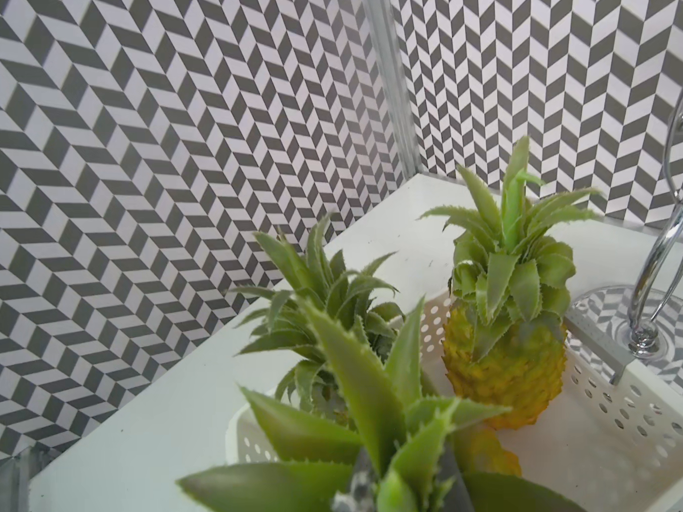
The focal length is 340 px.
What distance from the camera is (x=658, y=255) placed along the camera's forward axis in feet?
0.726

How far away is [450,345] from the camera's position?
0.252 m

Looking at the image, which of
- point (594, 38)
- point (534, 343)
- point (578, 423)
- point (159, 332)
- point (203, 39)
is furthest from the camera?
point (159, 332)

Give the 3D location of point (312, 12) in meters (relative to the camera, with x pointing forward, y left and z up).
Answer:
(0.499, 0.038, 0.328)

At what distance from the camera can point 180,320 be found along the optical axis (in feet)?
1.750

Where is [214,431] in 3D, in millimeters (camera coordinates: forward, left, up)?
(390, 141, -185)

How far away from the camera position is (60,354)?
1.513 ft

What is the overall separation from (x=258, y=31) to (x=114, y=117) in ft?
0.678

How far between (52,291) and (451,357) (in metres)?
0.465

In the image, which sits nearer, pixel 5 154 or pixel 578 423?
pixel 578 423

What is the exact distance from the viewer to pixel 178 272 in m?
0.509

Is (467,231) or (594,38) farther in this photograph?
(594,38)

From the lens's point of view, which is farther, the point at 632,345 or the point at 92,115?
the point at 92,115

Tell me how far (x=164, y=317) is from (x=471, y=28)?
1.912 ft

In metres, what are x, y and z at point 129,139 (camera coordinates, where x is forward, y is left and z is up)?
(0.429, 0.248, 0.128)

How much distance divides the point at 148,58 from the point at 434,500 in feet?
1.628

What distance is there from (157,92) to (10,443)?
1.458 feet

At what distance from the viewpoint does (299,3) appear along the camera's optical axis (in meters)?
0.486

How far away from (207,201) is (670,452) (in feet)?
1.779

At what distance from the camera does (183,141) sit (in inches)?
18.14

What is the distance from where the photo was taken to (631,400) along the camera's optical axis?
206mm

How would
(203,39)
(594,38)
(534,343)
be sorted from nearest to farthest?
(534,343), (594,38), (203,39)

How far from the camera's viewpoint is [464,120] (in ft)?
1.792
